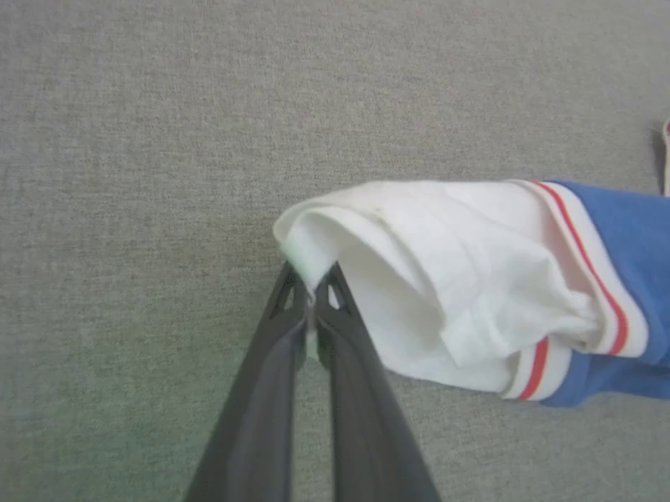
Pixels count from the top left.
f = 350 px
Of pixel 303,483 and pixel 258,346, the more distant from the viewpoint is pixel 303,483.
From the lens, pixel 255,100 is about 137 millimetres away.
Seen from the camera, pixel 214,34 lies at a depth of 138 millimetres.
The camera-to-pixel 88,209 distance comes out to 107 millimetres.
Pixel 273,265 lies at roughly 124 millimetres from the camera.
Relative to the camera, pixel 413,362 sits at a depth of 127 millimetres.
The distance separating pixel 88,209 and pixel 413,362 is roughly 124 millimetres.
